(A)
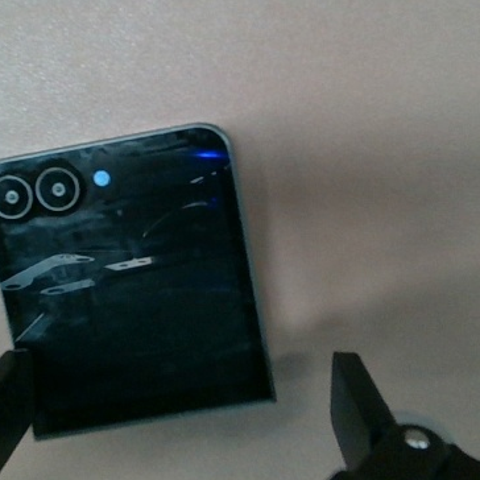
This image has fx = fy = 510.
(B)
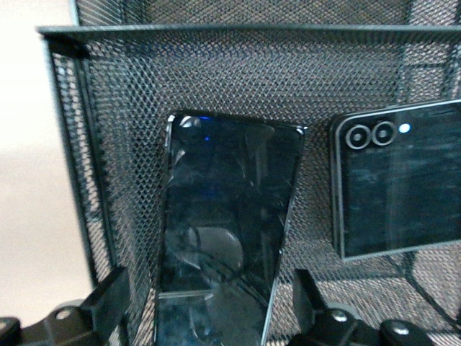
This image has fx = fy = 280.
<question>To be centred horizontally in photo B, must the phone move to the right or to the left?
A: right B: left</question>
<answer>B</answer>
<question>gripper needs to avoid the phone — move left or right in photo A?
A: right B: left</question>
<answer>A</answer>
